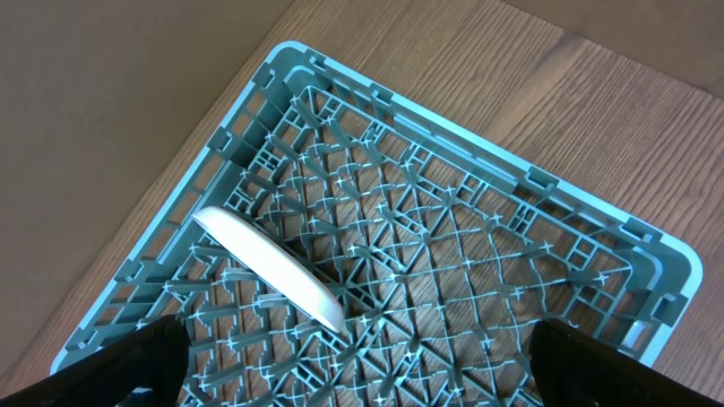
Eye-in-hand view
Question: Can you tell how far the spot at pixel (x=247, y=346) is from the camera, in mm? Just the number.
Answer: 474

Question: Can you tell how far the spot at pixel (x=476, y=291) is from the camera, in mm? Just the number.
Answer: 426

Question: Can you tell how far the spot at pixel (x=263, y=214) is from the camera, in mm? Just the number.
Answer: 501

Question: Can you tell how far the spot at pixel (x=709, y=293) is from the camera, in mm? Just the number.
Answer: 384

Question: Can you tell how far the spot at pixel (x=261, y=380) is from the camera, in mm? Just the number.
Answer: 460

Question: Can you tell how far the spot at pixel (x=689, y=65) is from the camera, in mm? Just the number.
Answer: 408

